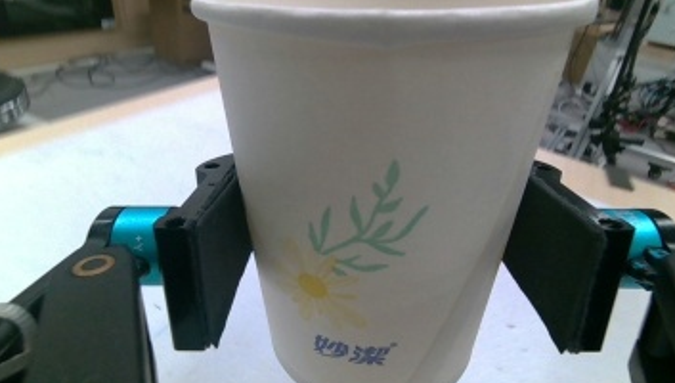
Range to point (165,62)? I'd say 2381 mm.
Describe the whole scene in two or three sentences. A black gripper with teal parts holds a white paper cup printed with a yellow flower, green leaves and blue characters. Below it is a white surface with a light wood-coloured edge. Cables and other equipment can be seen in the blurry background.
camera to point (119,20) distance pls Maybe 2377 mm.
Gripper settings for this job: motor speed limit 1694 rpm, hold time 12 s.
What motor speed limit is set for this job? The motor speed limit is 1694 rpm.
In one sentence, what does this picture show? The picture shows a white paper cup with a floral print held between the two black jaws of a gripper.
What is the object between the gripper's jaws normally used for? Holding drinks
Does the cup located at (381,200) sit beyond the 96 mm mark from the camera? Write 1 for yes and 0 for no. 0
